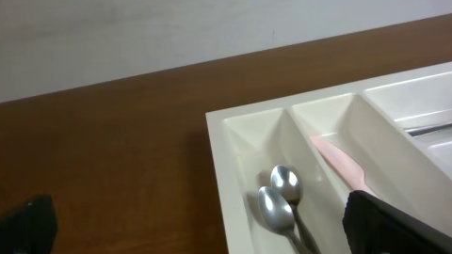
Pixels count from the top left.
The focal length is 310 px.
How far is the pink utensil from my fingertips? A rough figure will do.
~0.27 m
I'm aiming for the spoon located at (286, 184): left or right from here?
Right
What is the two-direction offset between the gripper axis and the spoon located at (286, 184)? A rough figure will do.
Right 0.08 m, down 0.12 m
